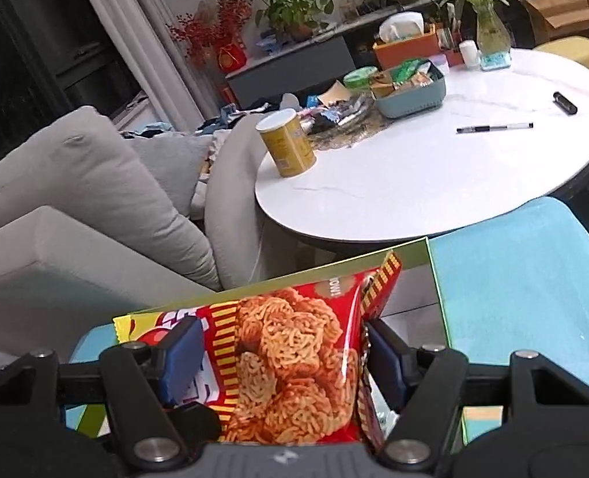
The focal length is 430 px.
The camera's distance to pixel (293, 354) comes out to thirteen centimetres.
Pixel (120, 91) lies at roughly two hundred ten centimetres from the camera.
The straight-line distance between pixel (197, 106) and pixel (120, 91) is forty-five centimetres.
The camera's distance to pixel (197, 106) is greater than its distance to pixel (463, 181) by one hundred seventy centimetres.
